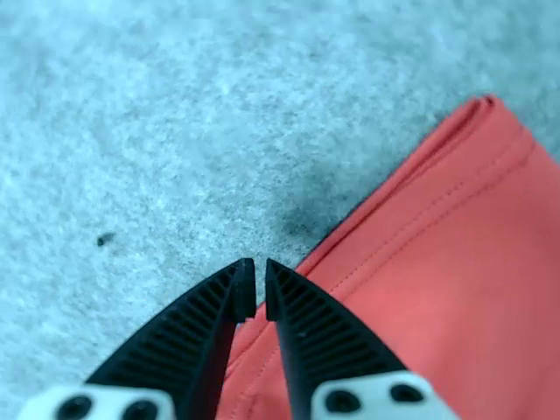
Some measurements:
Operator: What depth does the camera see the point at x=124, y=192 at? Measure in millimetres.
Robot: 132 millimetres.
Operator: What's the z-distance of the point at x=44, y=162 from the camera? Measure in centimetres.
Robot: 12.7 centimetres.
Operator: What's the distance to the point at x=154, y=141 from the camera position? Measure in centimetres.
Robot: 12.2 centimetres.
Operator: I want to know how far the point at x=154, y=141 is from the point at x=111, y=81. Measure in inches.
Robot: 0.8 inches.
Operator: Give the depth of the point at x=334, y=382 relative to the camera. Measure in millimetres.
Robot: 80 millimetres.
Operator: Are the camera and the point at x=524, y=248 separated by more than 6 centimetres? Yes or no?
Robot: Yes.
